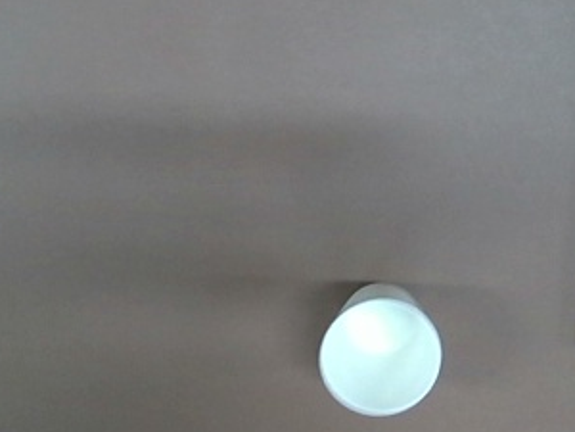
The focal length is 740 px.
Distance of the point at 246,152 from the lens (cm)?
53.6 centimeters or so.

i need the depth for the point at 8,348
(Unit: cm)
Looks like 58.5 centimeters.

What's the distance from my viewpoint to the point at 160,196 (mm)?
Looks like 550 millimeters.

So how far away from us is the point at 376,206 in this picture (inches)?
That's 20.9 inches.

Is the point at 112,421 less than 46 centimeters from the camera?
No.

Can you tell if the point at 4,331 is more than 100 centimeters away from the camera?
No.

